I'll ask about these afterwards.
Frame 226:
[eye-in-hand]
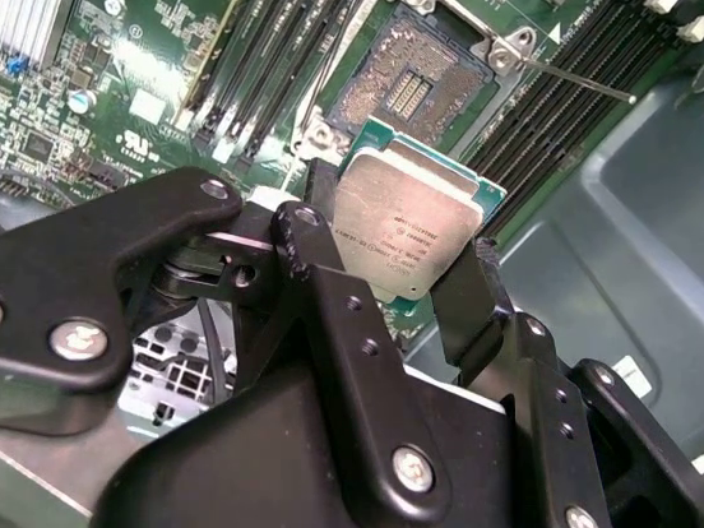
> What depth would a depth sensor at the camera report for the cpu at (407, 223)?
~14 centimetres
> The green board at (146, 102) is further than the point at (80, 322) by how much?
~16 centimetres
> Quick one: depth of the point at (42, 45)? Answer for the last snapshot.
~20 centimetres
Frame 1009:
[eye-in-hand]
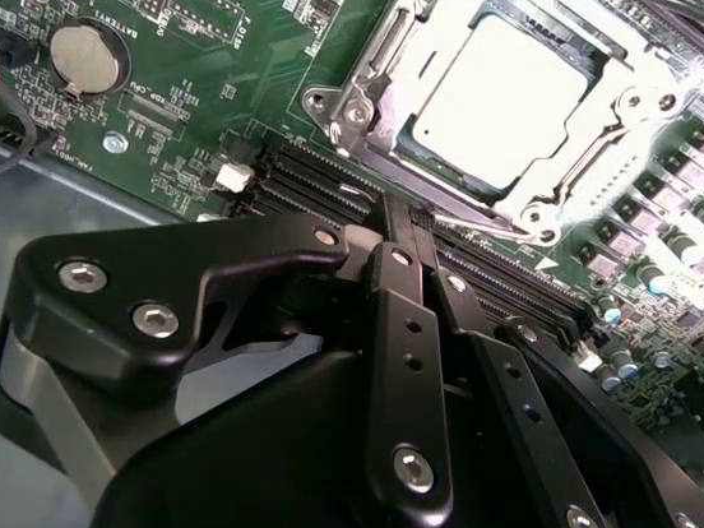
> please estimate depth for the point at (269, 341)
~11 centimetres
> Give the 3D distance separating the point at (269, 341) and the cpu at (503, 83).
~10 centimetres
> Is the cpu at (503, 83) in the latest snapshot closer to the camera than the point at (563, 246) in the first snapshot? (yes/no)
Yes
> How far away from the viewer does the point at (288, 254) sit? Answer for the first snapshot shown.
~10 centimetres
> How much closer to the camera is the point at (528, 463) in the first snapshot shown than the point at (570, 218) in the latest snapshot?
10 centimetres
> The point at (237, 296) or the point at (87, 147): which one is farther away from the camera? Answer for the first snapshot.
The point at (87, 147)
